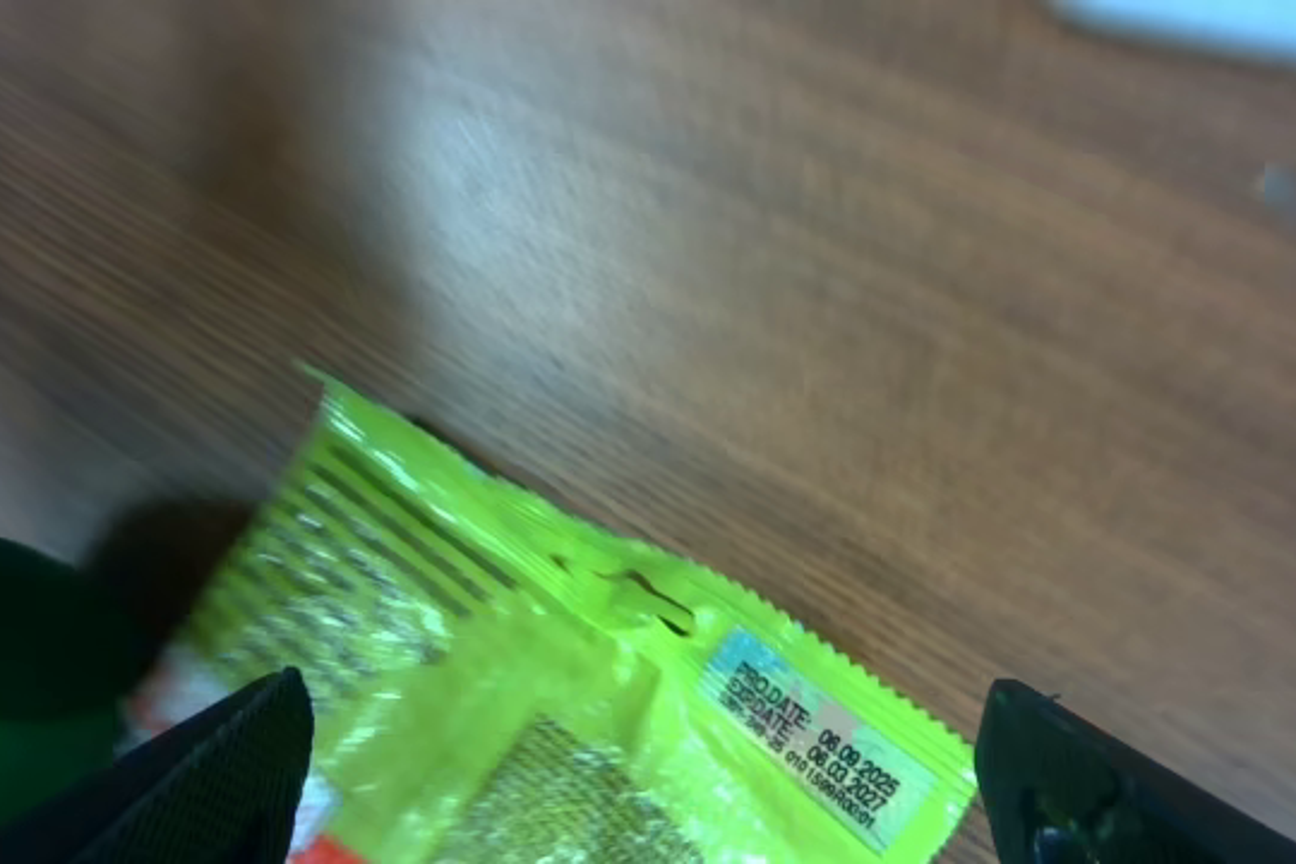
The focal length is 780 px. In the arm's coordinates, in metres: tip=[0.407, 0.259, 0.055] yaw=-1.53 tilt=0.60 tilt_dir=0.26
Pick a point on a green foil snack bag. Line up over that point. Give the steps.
Green foil snack bag: pixel (584, 709)
Going straight down, the gripper lands at: (681, 664)
Gap right in the picture ≈ -0.018 m
Gap up in the picture ≈ -0.008 m
Picture right, in the arm's axes = (cos(yaw), sin(yaw)) = (cos(-1.53), sin(-1.53)) = (0.041, -0.999)
Picture up, in the arm's axes = (-sin(yaw), cos(yaw)) = (0.999, 0.041)
Move = gap right × picture right + gap up × picture up = -0.018 × (0.041, -0.999) + (-0.008) × (0.999, 0.041) = (-0.009, 0.018) m
Target = tip + move = (0.407, 0.259) + (-0.009, 0.018) = (0.398, 0.277) m
Distance to move = √((-0.009)² + 0.018²) = 0.02012 m
Already lined up (within 0.02 m)? 0.02012 ≥ 0.02, so no
